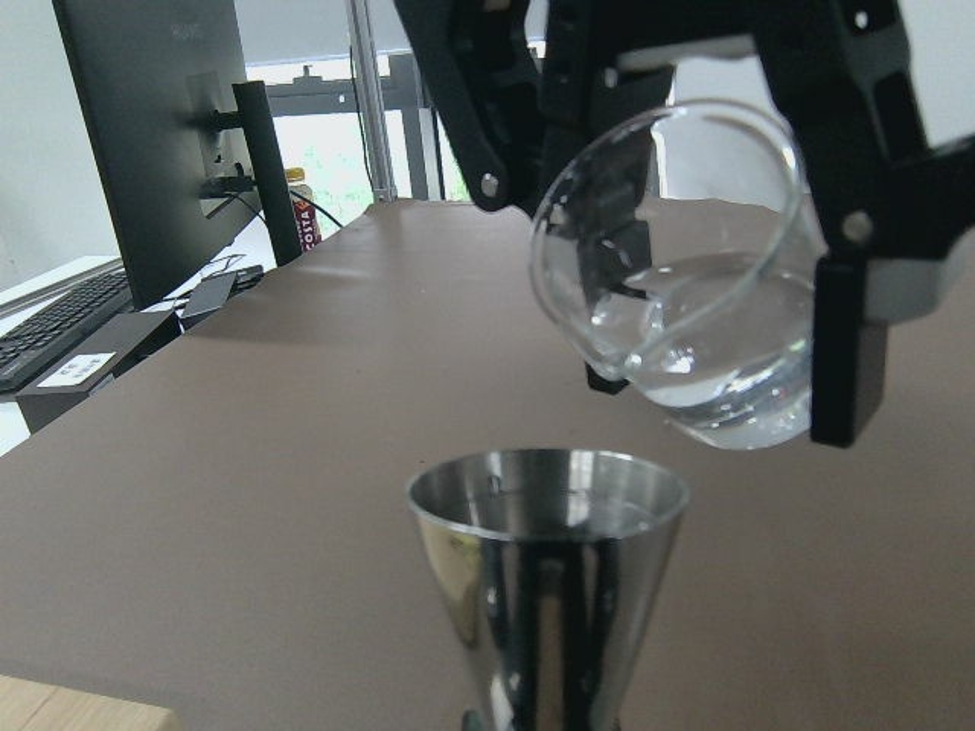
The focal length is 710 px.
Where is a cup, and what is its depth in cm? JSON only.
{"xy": [678, 247], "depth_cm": 13.1}
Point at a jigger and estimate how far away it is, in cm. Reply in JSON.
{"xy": [546, 541], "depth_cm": 9.8}
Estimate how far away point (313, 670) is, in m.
0.349
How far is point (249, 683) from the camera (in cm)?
34.5
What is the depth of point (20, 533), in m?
0.468
